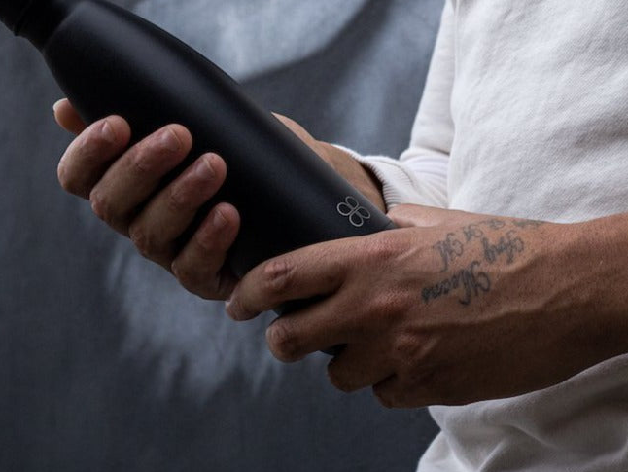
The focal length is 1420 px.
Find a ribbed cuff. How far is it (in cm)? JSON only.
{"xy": [387, 177], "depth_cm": 75.7}
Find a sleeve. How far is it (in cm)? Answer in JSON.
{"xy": [426, 134], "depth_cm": 83.9}
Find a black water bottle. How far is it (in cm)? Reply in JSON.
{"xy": [173, 93], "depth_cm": 64.0}
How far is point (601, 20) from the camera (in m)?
0.645
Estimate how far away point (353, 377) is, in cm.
60.7
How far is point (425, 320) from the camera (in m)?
0.583
